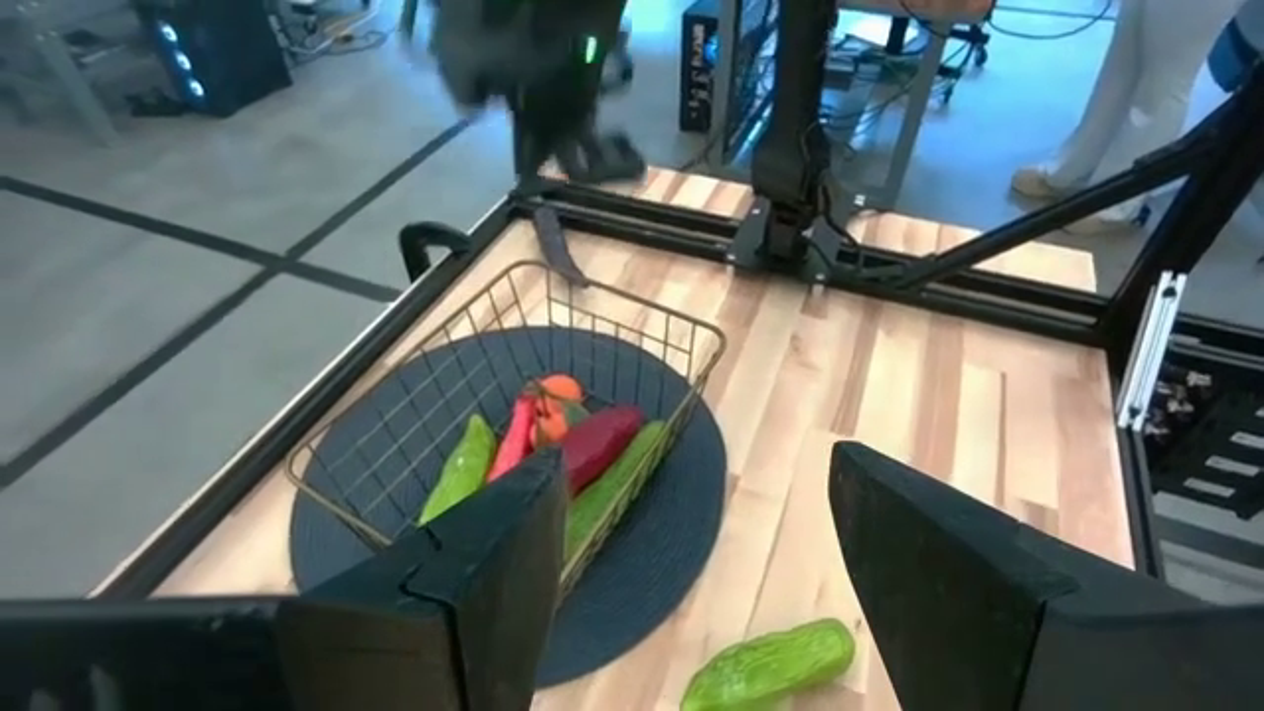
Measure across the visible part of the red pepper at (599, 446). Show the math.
Real size: about 4.3 cm
Opposite edges: (578, 425), (613, 460)
Size in pixels = sqrt((613 - 578)^2 + (460 - 425)^2) = 49 px
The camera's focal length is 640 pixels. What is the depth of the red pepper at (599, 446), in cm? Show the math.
Depth = focal length * real size / size in pixels = 640 * 4.3 / 49 = 56.2 cm
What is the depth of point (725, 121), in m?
2.332
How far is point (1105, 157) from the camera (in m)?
2.161
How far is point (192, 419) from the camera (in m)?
1.720
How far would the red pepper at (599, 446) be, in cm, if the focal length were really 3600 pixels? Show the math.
Depth = focal length * real size / size in pixels = 3600 * 4.3 / 49 = 315.9 cm
